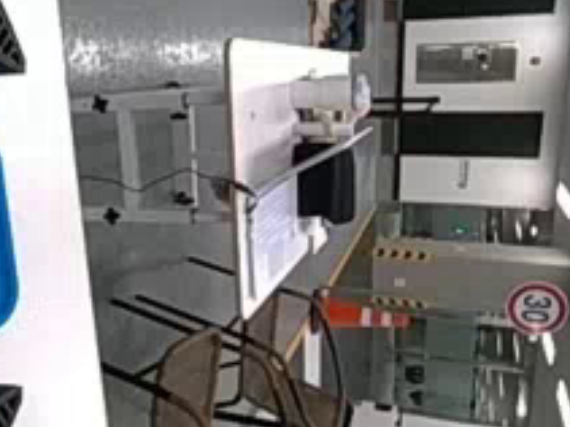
Looking through the camera, the point at (236, 85) is about 1.2 metres away.
The distance of the point at (455, 312) from the point at (498, 341) is about 1.3 metres.
The point at (498, 341) lies at roughly 8.9 metres from the camera.
From where the picture was taken, the point at (455, 312) is about 8.2 metres away.
The distance between the lens and the point at (420, 158) is 9.5 metres.
The distance between the lens and the point at (214, 14) is 2.9 metres.
Of the point at (25, 368) and the point at (312, 212), the one farther from the camera is the point at (312, 212).
